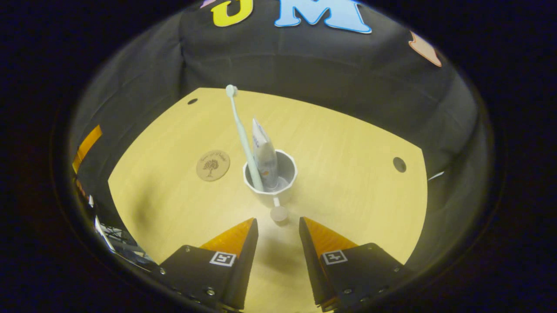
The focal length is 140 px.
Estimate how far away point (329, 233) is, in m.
0.105
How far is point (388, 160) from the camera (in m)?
0.320
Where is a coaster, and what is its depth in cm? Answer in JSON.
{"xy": [213, 163], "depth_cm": 32.4}
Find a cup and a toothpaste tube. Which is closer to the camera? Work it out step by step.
Cup: at (277, 197), depth ≈ 18.4 cm
Toothpaste tube: at (263, 149), depth ≈ 16.3 cm
Compare the depths: 16.3 < 18.4
Answer: toothpaste tube
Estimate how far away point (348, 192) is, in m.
0.271
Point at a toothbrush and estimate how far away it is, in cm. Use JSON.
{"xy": [258, 185], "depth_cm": 19.0}
